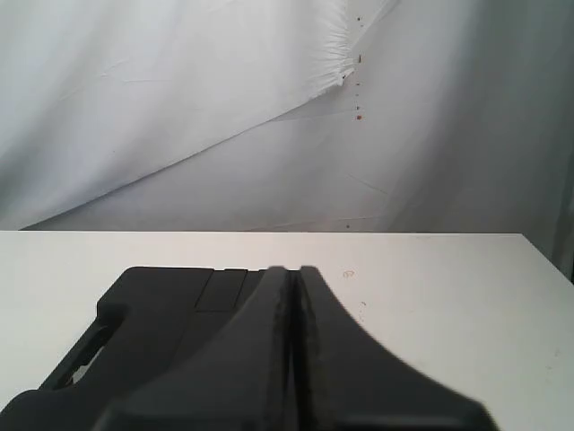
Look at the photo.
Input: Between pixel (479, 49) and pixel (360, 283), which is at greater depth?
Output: pixel (479, 49)
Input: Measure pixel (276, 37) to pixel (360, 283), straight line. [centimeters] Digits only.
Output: 53.5
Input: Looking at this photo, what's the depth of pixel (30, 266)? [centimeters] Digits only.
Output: 62.9
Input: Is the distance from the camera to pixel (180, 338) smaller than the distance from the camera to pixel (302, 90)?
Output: Yep
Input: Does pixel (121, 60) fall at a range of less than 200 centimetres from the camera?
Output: Yep
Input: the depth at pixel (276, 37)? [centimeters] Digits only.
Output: 87.2
